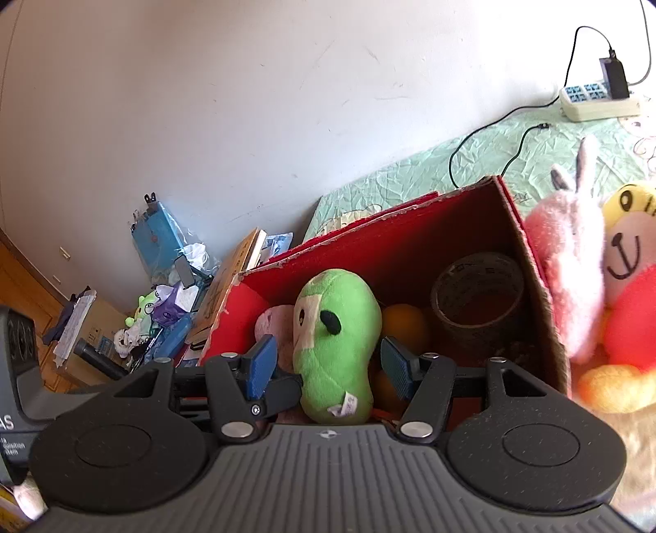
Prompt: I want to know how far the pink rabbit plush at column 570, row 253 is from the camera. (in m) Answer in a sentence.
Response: The pink rabbit plush at column 570, row 253 has a depth from the camera of 0.155 meters.

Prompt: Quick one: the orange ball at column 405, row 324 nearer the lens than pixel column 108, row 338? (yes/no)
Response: Yes

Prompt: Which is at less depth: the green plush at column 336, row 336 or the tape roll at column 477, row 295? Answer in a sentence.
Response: Between the green plush at column 336, row 336 and the tape roll at column 477, row 295, the one closer to the camera is the green plush.

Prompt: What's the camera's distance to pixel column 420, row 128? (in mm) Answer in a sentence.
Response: From the viewpoint of this photo, pixel column 420, row 128 is 539 millimeters away.

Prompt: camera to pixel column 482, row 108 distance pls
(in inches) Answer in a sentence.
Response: Pixel column 482, row 108 lies at roughly 18.7 inches from the camera.

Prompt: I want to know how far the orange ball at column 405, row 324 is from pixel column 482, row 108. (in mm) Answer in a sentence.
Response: The 3D distance between the orange ball at column 405, row 324 and pixel column 482, row 108 comes to 469 millimeters.

